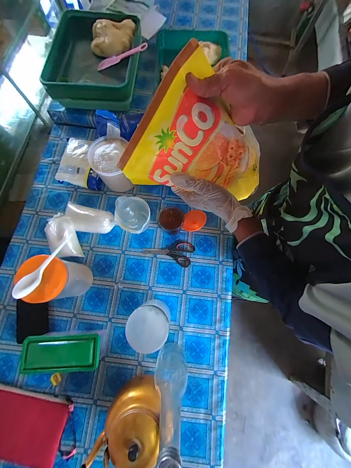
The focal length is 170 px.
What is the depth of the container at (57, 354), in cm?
42.8
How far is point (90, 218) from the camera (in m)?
0.495
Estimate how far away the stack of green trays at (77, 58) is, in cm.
61.1
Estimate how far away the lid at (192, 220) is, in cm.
53.9
